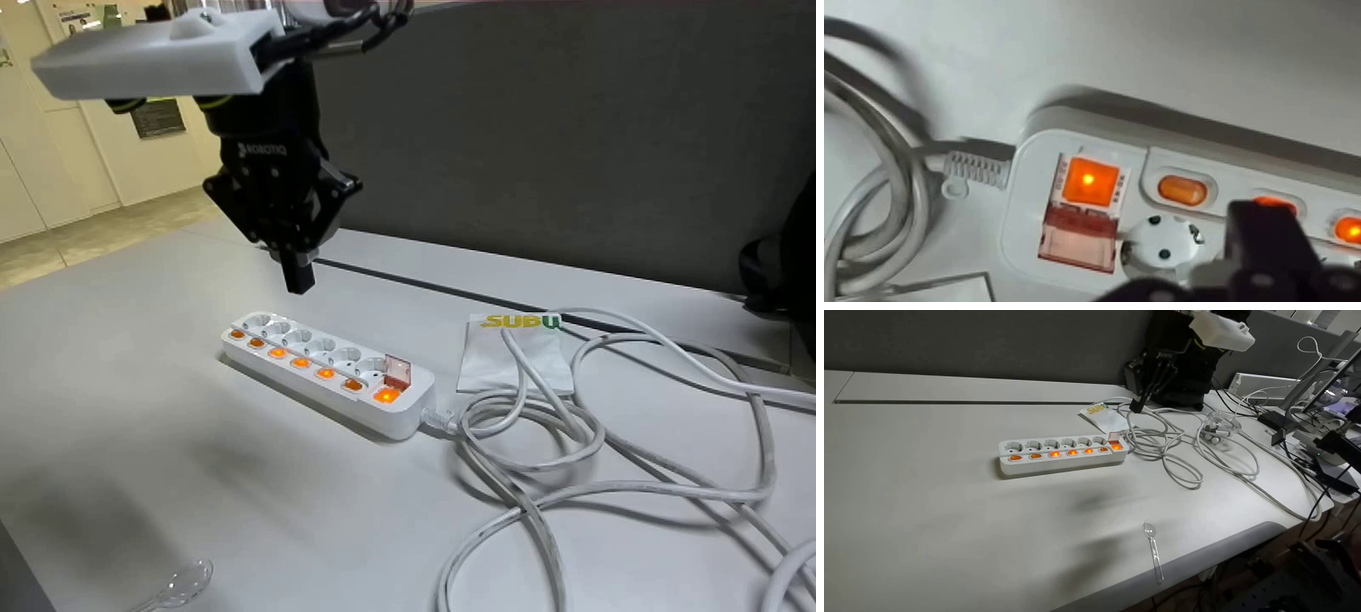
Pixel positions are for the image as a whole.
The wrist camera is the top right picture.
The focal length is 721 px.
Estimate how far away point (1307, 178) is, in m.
0.326
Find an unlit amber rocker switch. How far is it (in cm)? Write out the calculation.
Position in the image: (1182, 190)
Edges: (1156, 186), (1206, 196)
Apparent size = √((1206 - 1156)² + (196 - 186)²) = 51 px
Physical size ≈ 2.3 cm
Depth = focal length · physical size / apparent size = 721 · 2.3 / 51 = 32.5 cm
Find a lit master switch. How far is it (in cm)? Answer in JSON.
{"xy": [1090, 181], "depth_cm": 31.3}
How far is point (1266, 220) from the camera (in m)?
0.157
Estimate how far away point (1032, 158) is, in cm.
30.6
